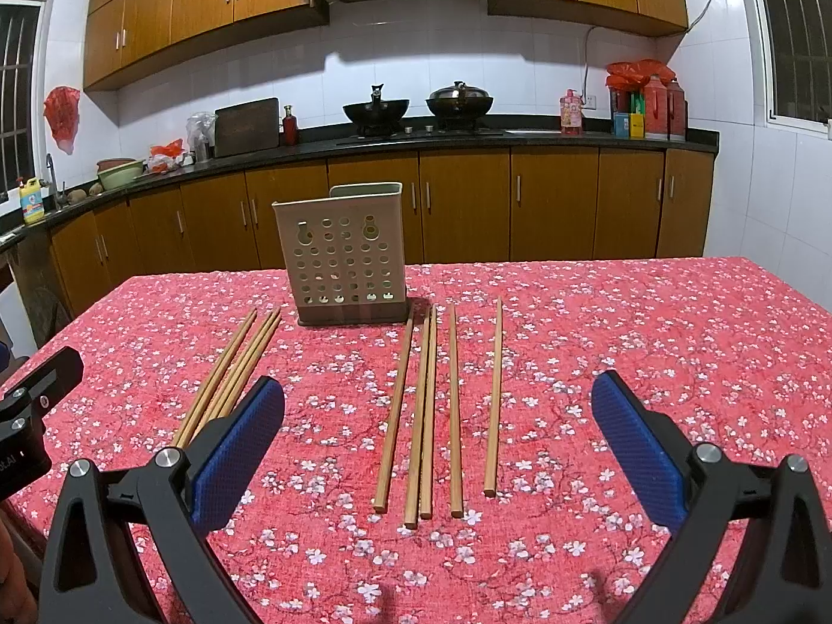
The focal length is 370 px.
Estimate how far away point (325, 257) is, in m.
0.38
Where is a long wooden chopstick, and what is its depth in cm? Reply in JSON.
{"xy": [211, 383], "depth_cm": 29.3}
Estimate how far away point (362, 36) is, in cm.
172.0
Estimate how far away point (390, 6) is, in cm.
166.5
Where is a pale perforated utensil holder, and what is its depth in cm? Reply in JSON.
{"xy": [344, 256], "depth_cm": 37.6}
